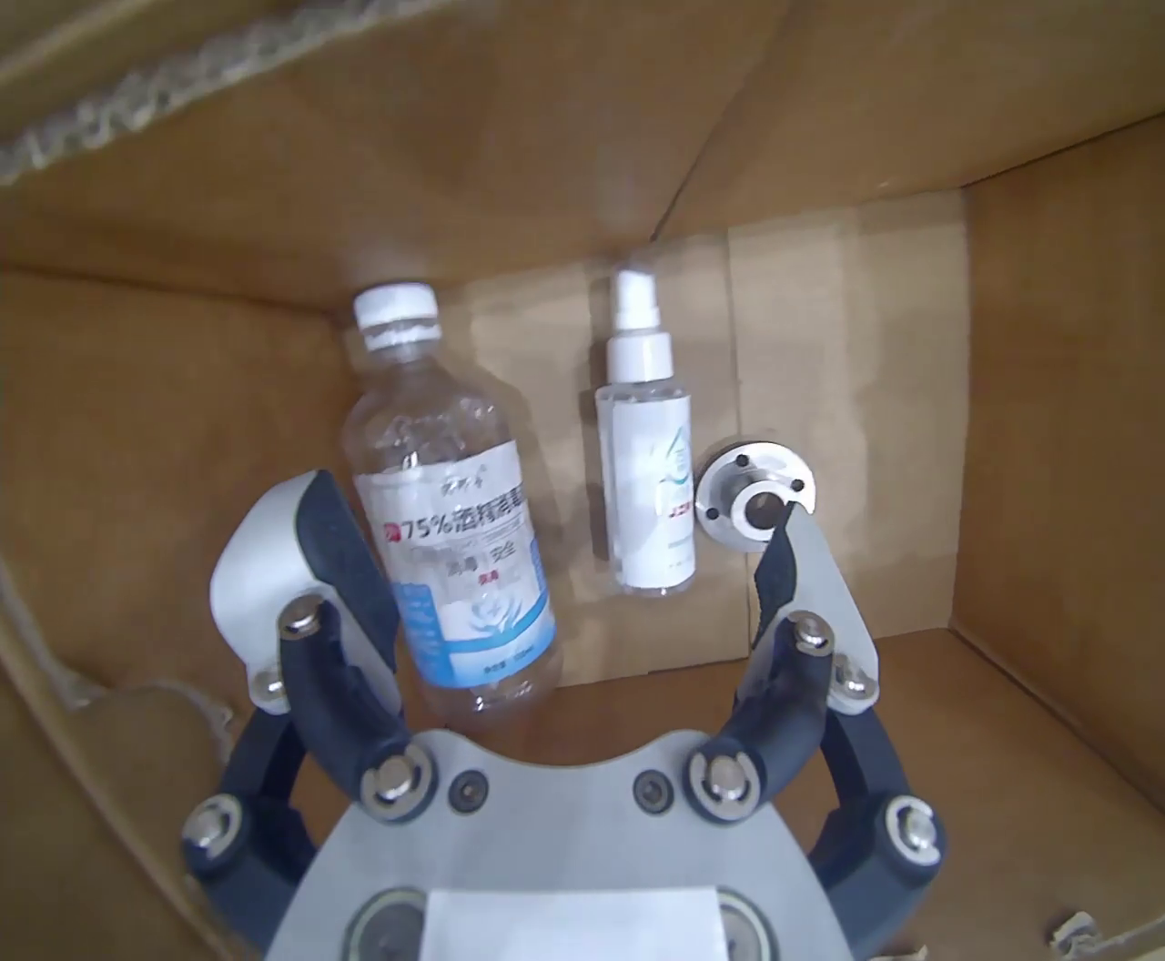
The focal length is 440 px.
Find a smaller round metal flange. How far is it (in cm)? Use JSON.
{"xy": [746, 485], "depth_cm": 20.1}
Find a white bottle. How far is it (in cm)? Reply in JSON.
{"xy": [644, 409], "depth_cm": 18.3}
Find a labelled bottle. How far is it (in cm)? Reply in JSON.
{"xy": [430, 449], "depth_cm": 16.3}
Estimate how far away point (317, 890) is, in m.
0.048
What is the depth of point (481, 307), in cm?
20.2
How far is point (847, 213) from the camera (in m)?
0.182
